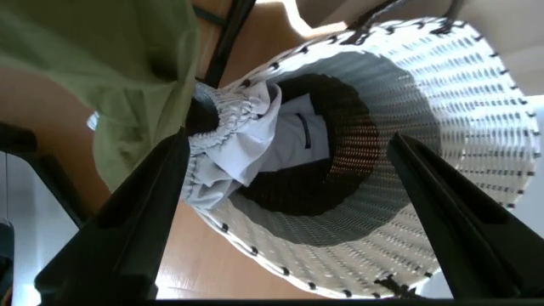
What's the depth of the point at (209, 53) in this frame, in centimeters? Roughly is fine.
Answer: Roughly 69 cm
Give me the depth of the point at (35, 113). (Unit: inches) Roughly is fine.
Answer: Roughly 24 in
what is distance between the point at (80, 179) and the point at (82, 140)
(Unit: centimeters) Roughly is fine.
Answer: Roughly 9 cm
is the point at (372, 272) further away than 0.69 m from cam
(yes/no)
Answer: No
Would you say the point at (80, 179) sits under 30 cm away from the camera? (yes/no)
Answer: No
